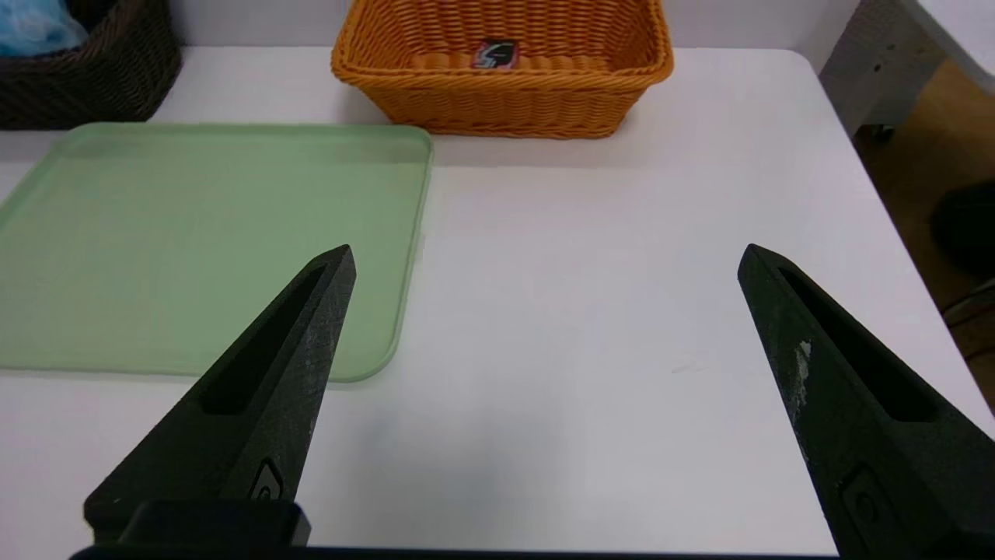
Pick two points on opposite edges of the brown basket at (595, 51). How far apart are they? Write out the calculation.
Physical size: about 28.1 cm
Opposite edges: (332, 69), (672, 69)
Apparent size = 672 - 332 = 340 px
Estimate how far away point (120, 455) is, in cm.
32.7
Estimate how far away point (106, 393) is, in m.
0.351
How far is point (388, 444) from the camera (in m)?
0.327
